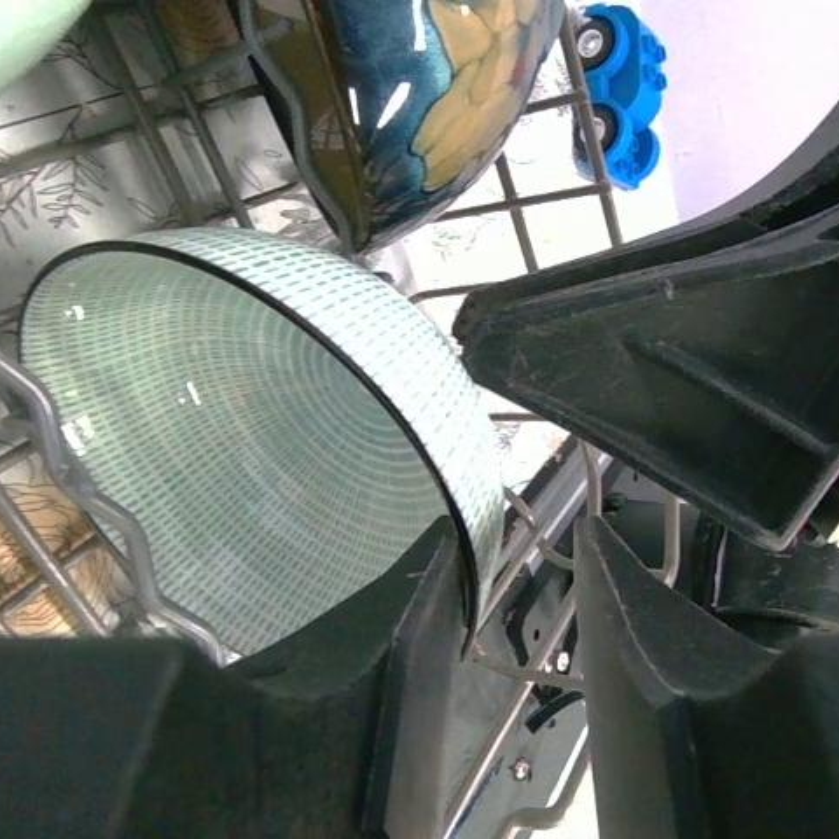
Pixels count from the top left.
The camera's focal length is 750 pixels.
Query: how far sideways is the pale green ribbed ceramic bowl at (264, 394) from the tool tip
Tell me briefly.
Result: Best guess: 5.9 centimetres to the left.
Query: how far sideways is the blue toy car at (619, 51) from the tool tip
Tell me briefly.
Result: Best guess: 4.9 centimetres to the right.
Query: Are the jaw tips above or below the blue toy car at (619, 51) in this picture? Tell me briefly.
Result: In the picture, the jaw tips are below the blue toy car at (619, 51).
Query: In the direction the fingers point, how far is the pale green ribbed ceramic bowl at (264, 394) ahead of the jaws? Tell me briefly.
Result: 3.4 centimetres more.
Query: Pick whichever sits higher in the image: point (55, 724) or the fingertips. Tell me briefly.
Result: The fingertips are higher in the image.
